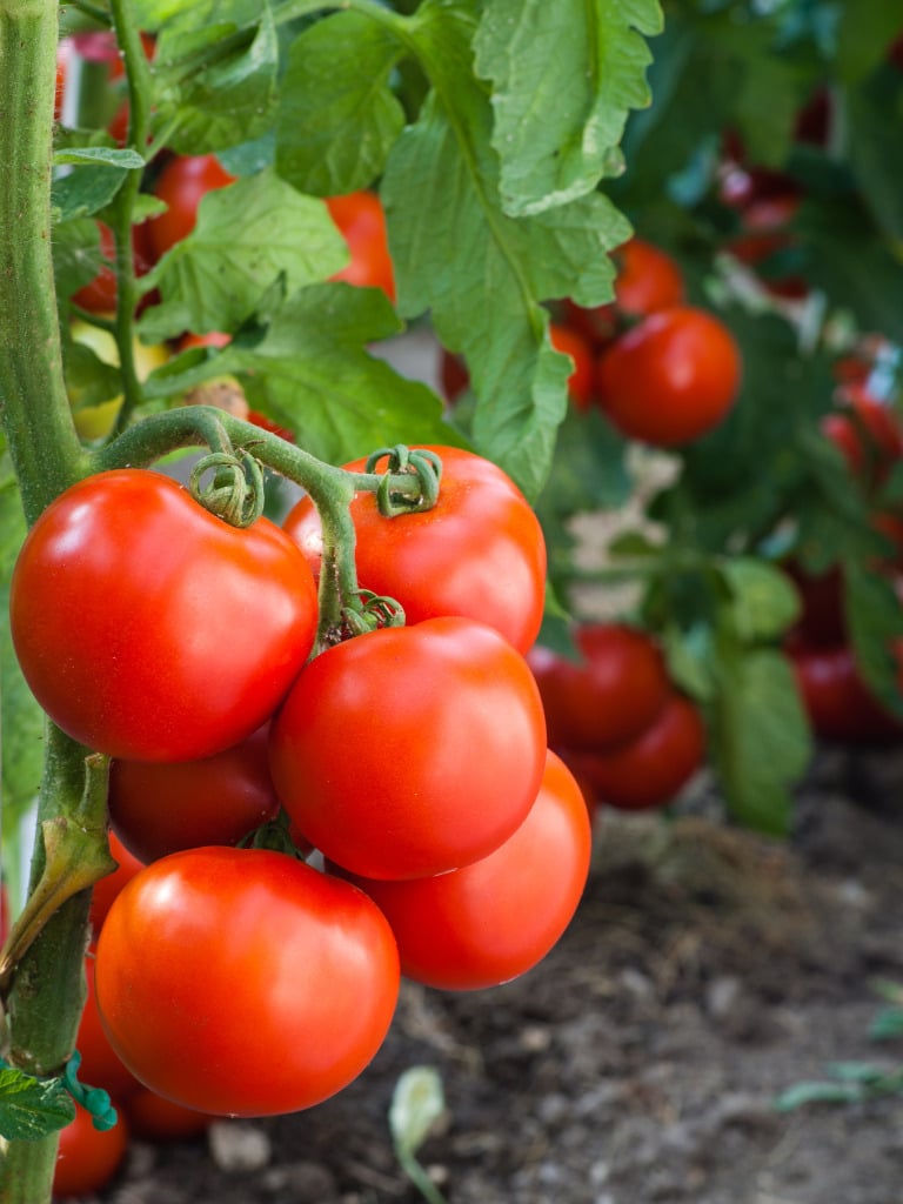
* **more remote of the green leaf located at <336, 378> and the cluster of tomatoes located at <303, 756>:** the green leaf
* **the ripe red tomato located at <156, 617> depth value:** 0.505 metres
* **the surface at <423, 821> ↔ the tomato calyx located at <231, 487> distance:** 0.089 metres
* **the ripe red tomato located at <156, 617> to the green leaf located at <336, 378> dist:** 0.186 metres
* **estimated depth of the tomato calyx located at <231, 487>:** 0.518 metres
* **camera-to-small green leaflet located at <242, 256> distance:** 0.700 metres
